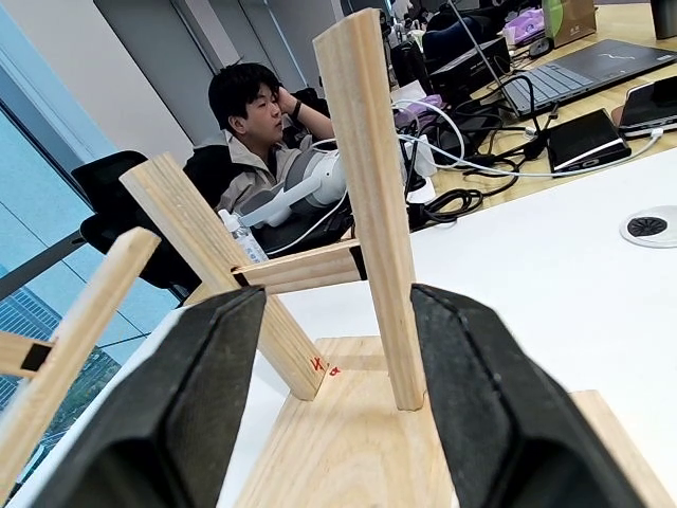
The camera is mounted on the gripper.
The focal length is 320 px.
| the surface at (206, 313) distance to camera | 2.9 inches. |
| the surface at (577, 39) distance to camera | 35.7 inches. |
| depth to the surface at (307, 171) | 24.7 inches. |
